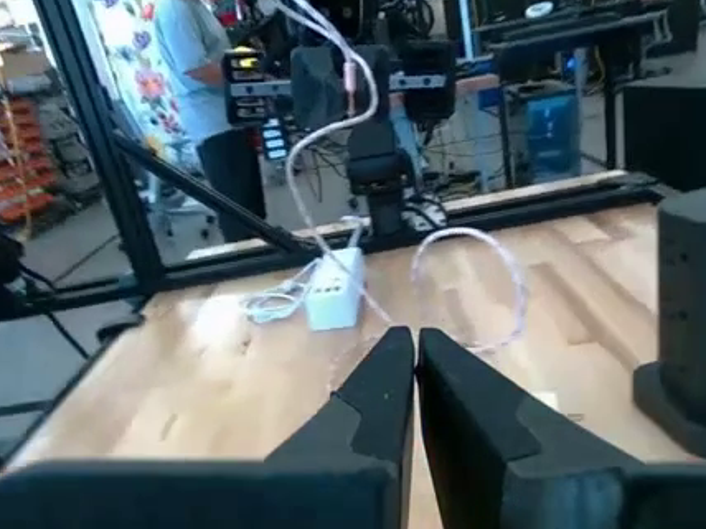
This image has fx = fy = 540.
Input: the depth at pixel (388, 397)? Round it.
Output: The depth is 7 cm.
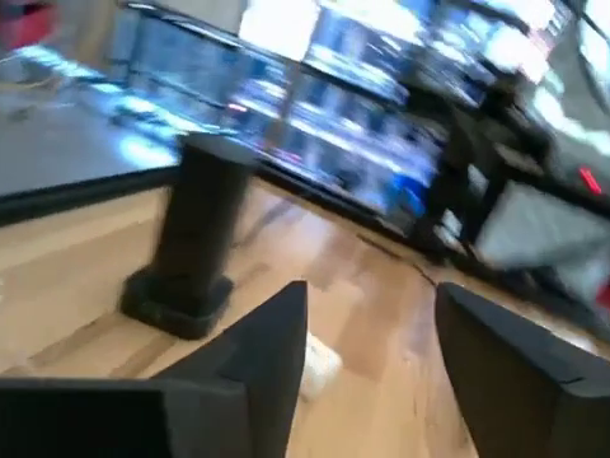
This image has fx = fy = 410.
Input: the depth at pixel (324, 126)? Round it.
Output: The depth is 331 cm.
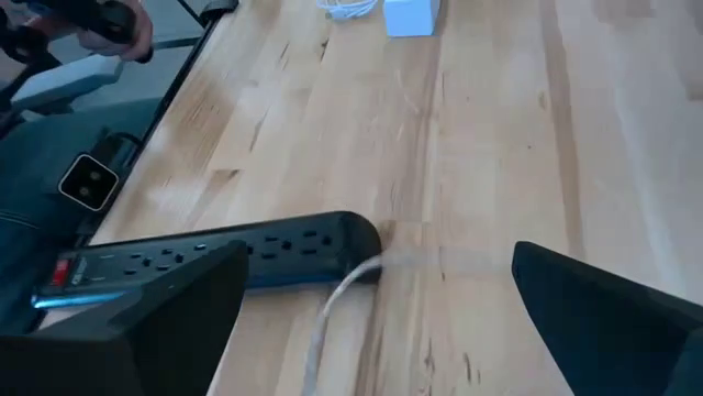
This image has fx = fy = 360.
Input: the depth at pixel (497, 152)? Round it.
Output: The depth is 27 cm.
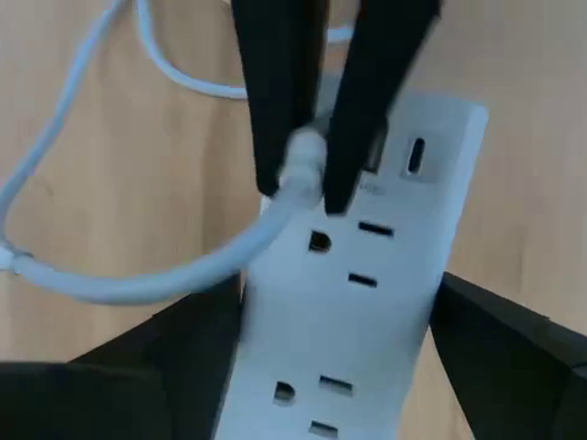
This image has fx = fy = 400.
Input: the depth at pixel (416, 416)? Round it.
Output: The depth is 14 cm.
